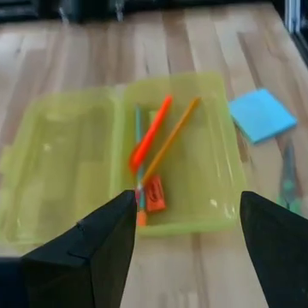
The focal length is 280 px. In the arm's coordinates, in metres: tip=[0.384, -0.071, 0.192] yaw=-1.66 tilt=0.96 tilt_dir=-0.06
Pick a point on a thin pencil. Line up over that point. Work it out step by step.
Thin pencil: pixel (169, 144)
Spot straight below the gripper: (189, 291)
Error right in the picture ≈ -0.019 m
Error up in the picture ≈ 0.172 m
Picture right, in the arm's axes = (cos(yaw), sin(yaw)) = (cos(-1.66), sin(-1.66)) = (-0.089, -0.996)
Picture up, in the arm's axes = (-sin(yaw), cos(yaw)) = (0.996, -0.089)
Move = error right · picture right + error up · picture up = -0.019 · (-0.089, -0.996) + 0.172 · (0.996, -0.089) = (0.173, 0.004) m
Target = tip + move = (0.384, -0.071) + (0.173, 0.004) = (0.557, -0.067) m
Length of the move = √(0.173² + 0.004²) = 0.173 m
Already lined up (within 0.02 m)? 0.173 ≥ 0.02, so no
